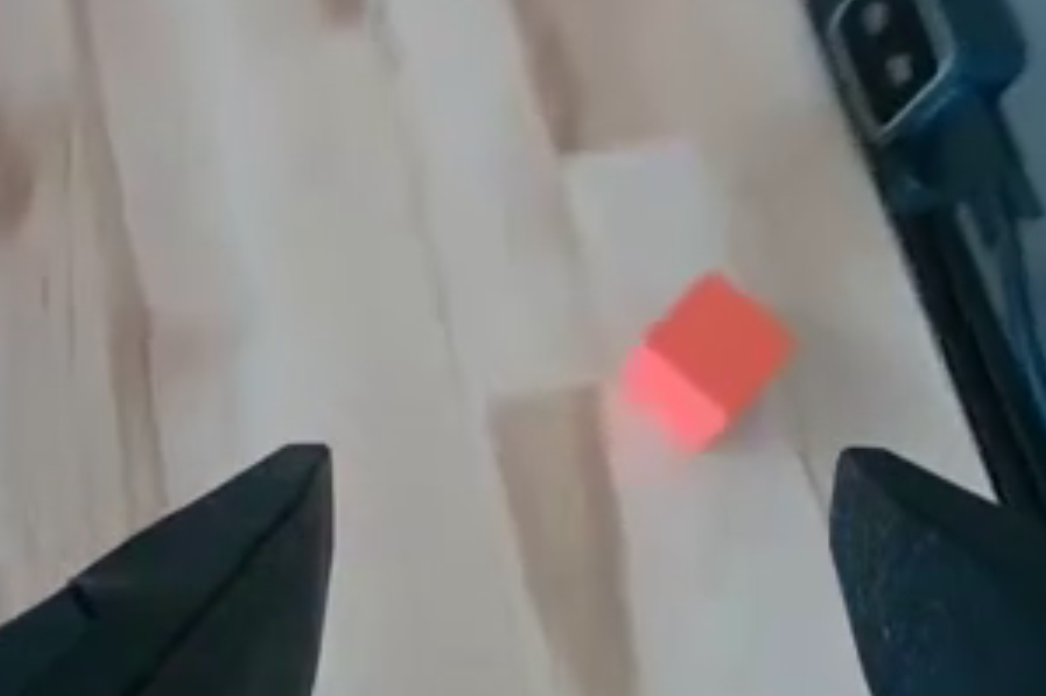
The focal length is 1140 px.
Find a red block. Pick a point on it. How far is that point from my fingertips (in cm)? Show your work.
Where the fingertips would meet: at (606, 505), depth ≈ 11.0 cm
Red block: at (704, 354), depth ≈ 28.3 cm
Ahead = object depth − fingertip depth = 28.3 − 11.0 = 17.3 cm
Right of the fingertips ≈ 4.1 cm
Down from the fingertips ≈ -0.7 cm
Total distance = √(ahead² + right² + down²) = √(17.3² + 4.1² + (-0.7)²) = 17.8 cm
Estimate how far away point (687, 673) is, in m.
0.287
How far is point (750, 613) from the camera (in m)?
0.294
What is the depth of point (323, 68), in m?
0.338
